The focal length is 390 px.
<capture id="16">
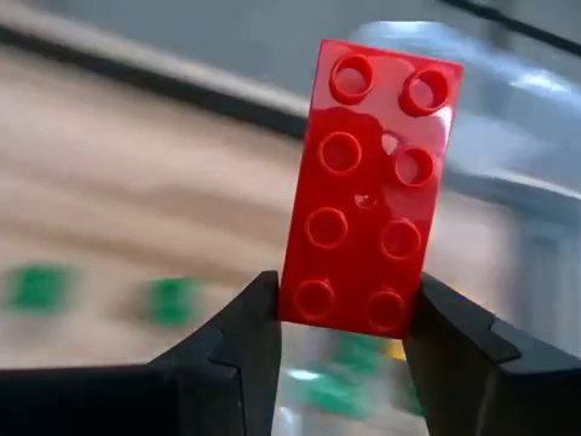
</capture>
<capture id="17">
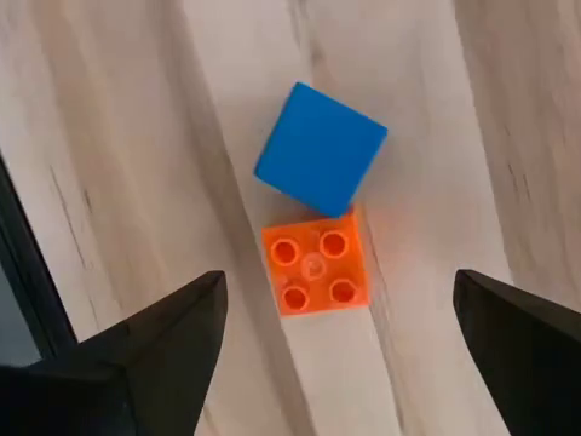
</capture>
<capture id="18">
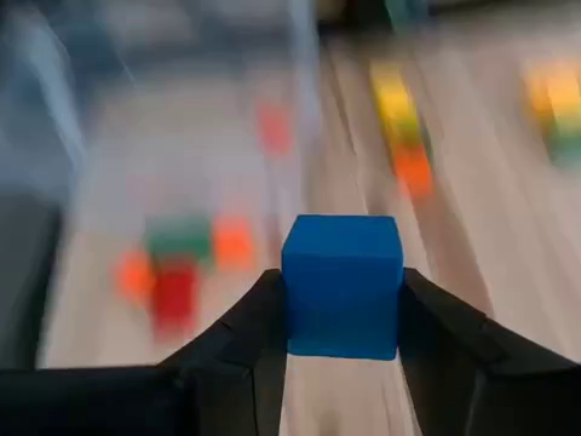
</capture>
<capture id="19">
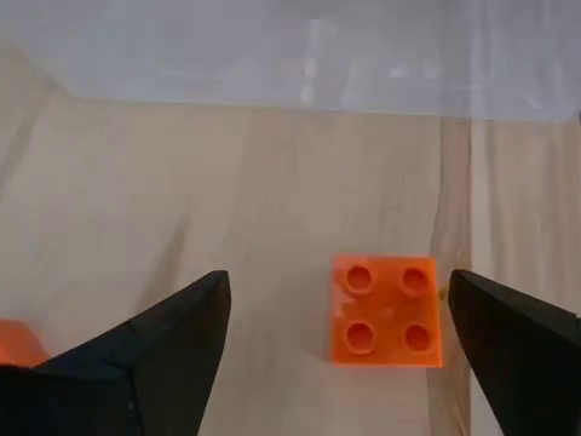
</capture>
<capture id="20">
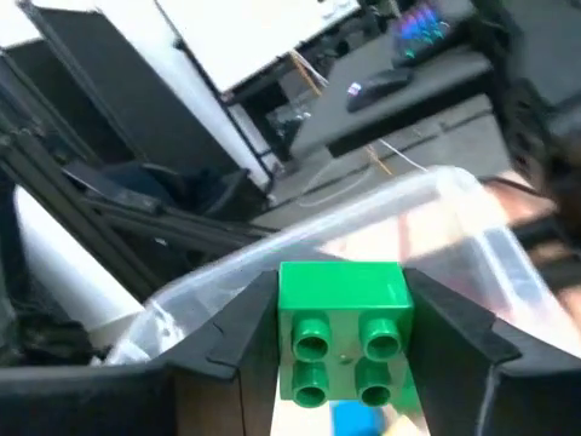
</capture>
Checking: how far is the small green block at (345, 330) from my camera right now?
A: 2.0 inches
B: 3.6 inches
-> B
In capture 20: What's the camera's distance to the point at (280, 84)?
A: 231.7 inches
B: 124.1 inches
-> B
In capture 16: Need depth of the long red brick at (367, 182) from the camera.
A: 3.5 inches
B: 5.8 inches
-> A
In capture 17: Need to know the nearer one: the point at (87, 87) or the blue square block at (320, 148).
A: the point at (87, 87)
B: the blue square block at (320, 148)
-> B
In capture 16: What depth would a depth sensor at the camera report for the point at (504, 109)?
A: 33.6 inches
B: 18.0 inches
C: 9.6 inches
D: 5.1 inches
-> B
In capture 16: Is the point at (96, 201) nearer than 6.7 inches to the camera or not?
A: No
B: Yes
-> A
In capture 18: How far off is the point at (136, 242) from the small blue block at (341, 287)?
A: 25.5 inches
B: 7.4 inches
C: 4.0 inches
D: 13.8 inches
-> D
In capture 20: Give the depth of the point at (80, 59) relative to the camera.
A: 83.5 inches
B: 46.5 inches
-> A
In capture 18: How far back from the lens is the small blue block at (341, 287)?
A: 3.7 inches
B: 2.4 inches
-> A
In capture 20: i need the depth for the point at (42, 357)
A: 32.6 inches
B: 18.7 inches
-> B
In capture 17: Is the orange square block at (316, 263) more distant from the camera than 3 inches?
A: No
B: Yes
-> B
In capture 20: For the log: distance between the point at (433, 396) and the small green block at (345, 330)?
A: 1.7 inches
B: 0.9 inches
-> B
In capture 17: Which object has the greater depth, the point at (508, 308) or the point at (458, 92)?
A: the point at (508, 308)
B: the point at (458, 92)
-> B
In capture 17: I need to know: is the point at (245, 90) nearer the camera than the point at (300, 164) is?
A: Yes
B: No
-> B
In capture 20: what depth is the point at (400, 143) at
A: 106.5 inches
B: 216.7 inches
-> A
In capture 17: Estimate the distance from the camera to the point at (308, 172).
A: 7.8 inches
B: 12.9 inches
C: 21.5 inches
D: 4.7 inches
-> D
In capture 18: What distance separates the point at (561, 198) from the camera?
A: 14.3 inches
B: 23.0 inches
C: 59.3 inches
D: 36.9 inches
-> A
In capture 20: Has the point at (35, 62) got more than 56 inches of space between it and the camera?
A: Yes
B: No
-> A
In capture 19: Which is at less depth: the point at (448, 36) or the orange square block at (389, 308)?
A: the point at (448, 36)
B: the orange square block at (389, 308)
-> B
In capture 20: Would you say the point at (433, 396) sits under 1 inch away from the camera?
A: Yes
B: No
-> B
